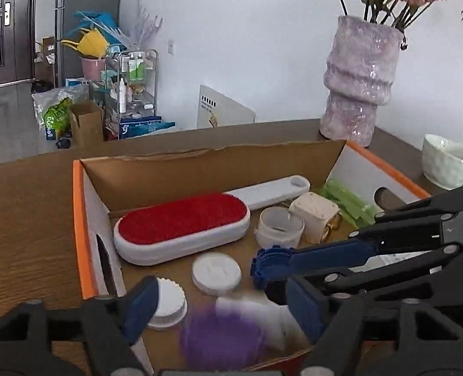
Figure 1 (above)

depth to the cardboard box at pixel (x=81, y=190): 0.23 m
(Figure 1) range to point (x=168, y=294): 0.23 m
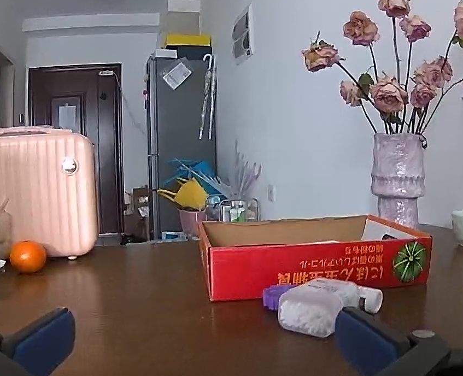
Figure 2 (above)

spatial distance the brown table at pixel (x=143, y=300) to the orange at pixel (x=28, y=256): 0.25 m
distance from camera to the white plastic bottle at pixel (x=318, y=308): 0.39 m
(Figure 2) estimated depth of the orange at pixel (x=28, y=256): 0.62 m
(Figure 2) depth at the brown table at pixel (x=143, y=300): 0.51 m
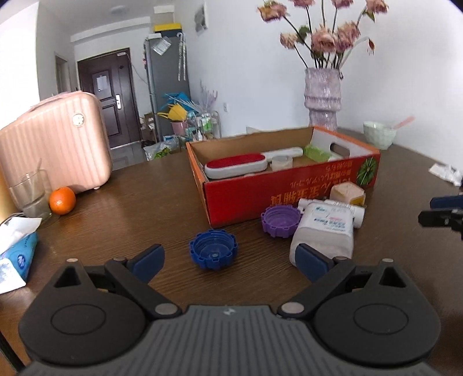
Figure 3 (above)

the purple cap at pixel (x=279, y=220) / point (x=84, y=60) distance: 5.09 m
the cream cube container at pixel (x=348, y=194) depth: 0.29 m
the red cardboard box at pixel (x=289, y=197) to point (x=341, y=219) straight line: 0.10 m
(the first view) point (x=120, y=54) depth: 1.76 m
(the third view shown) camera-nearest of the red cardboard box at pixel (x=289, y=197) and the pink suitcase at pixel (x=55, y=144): the red cardboard box
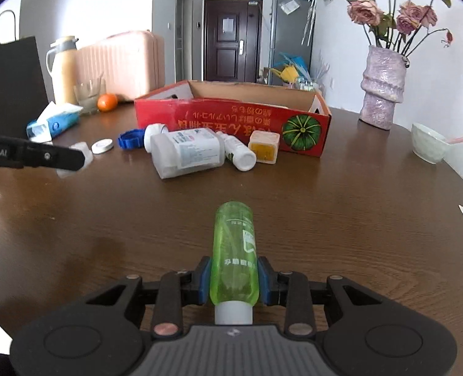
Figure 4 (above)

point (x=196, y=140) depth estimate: 0.27 m
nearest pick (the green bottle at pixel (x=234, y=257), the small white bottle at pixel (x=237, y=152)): the green bottle
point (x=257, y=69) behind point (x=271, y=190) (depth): 4.12 m
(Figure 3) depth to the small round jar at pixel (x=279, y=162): 0.43 m
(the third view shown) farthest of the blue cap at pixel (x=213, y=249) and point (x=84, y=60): point (x=84, y=60)
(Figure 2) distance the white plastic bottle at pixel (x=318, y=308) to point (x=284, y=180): 1.81 m
